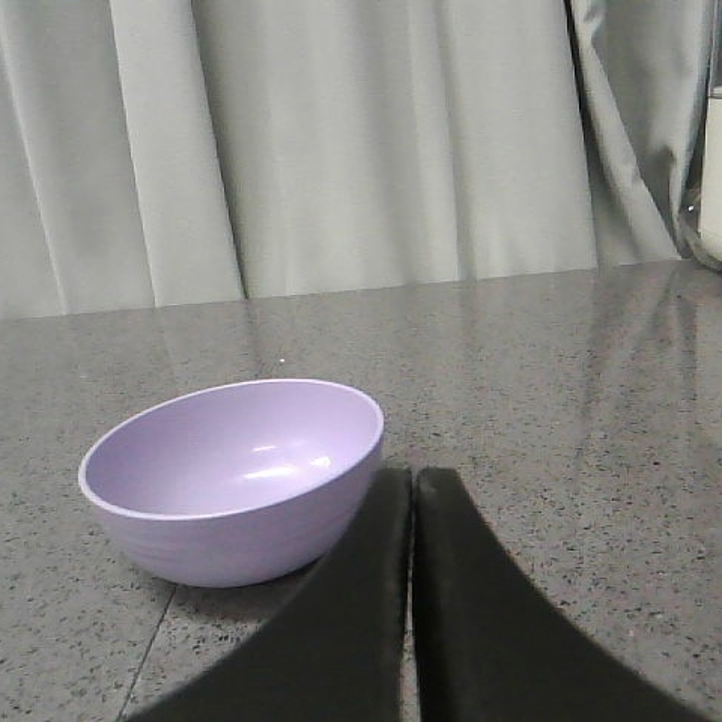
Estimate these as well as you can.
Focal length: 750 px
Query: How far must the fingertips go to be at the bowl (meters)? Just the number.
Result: 0.285
